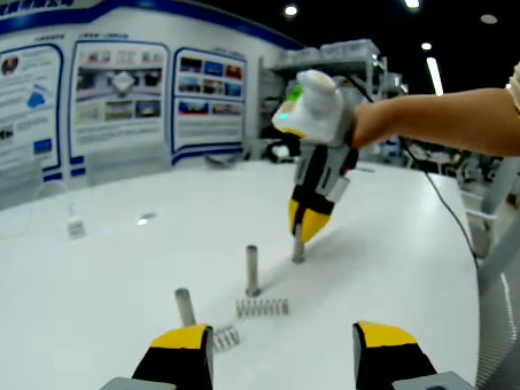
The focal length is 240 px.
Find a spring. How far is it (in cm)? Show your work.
Location: (255, 306)
Endpoints: (236, 309), (288, 306)
Size in the image = sqrt((288 - 236)^2 + (309 - 306)^2) = 52 px
Real size ≈ 5.3 cm
Depth = focal length * real size / size in the image = 240 * 5.3 / 52 = 24.5 cm
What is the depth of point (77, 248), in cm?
31.4
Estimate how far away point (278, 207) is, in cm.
57.4
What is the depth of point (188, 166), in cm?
231.5
